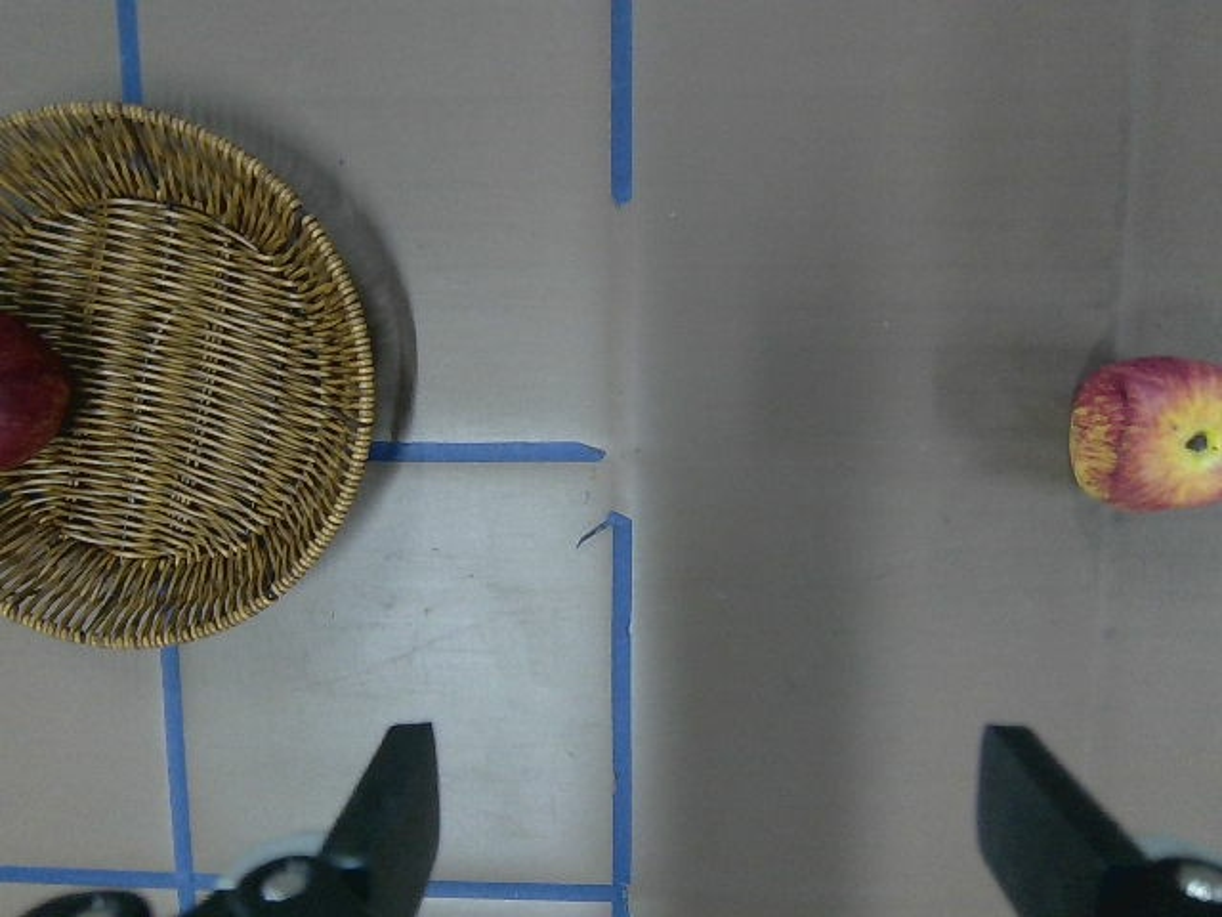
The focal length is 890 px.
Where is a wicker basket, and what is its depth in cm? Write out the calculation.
Pixel: (197, 304)
Edges: (187, 125), (187, 639)
Apparent size = 639 - 125 = 514 px
Real size ≈ 23.6 cm
Distance from the camera = focal length · real size / apparent size = 890 · 23.6 / 514 = 40.9 cm
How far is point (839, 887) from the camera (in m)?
0.483
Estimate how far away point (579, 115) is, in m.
0.414
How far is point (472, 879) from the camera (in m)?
0.486
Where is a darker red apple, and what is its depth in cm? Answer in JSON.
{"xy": [35, 390], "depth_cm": 39.6}
